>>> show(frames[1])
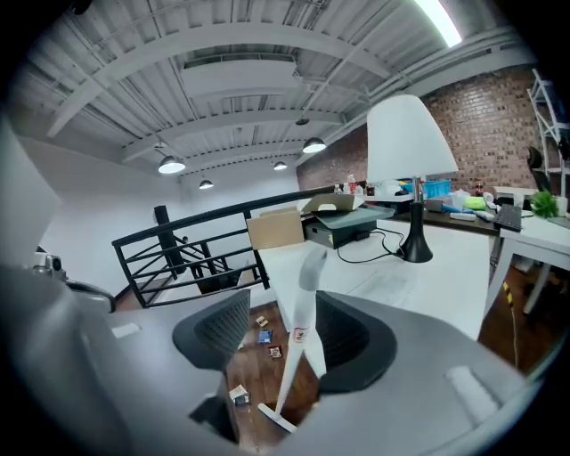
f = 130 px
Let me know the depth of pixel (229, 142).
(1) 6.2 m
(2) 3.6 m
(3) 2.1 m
(2) 3.6 m

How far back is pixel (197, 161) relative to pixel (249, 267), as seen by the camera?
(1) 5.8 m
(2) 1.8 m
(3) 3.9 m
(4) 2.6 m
(4) 2.6 m

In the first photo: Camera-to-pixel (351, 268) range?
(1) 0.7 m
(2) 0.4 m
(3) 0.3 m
(3) 0.3 m

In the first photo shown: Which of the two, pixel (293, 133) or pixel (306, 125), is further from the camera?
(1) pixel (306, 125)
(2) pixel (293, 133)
(2) pixel (293, 133)

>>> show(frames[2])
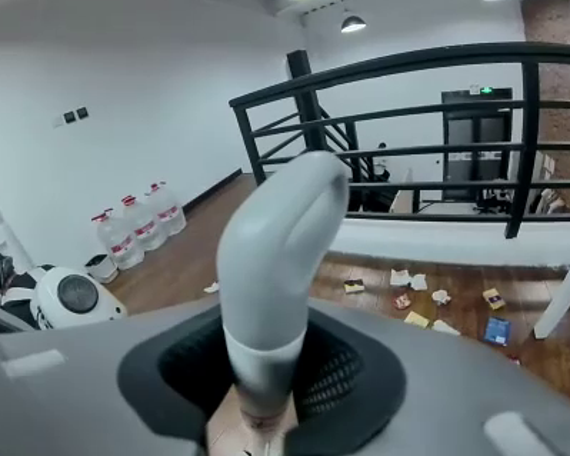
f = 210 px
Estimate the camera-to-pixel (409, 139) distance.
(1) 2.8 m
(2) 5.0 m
(2) 5.0 m

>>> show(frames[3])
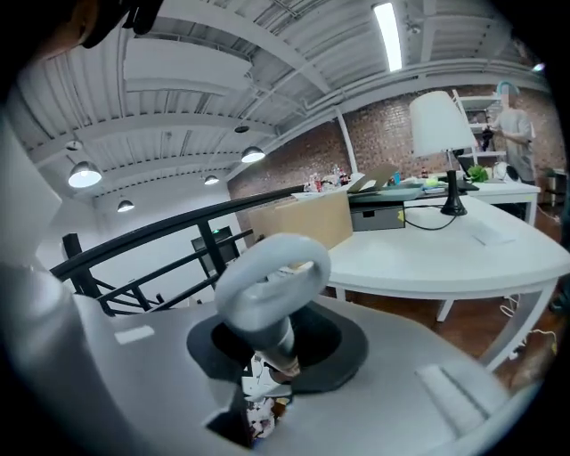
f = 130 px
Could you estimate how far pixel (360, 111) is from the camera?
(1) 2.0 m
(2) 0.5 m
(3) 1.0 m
(1) 2.0 m

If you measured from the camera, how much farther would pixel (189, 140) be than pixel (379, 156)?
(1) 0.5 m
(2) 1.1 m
(1) 0.5 m

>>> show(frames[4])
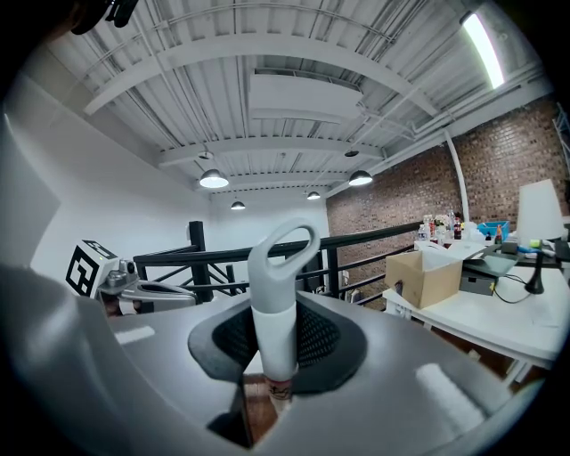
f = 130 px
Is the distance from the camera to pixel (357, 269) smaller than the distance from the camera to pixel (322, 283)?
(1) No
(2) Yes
(2) Yes

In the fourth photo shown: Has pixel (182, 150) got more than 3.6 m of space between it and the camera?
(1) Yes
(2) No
(2) No

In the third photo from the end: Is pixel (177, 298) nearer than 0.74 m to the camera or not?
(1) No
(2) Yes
(1) No

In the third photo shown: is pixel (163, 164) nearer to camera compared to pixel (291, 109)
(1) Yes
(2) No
(2) No

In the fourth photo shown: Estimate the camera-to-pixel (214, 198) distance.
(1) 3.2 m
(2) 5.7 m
(2) 5.7 m

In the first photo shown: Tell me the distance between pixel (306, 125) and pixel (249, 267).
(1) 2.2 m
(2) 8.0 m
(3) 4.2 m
(3) 4.2 m

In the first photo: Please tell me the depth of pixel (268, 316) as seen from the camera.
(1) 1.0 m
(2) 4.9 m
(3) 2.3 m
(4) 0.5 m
(1) 1.0 m

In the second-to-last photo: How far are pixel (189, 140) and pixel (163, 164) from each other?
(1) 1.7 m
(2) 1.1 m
(2) 1.1 m

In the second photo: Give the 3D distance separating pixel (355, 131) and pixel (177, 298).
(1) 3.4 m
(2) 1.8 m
(1) 3.4 m

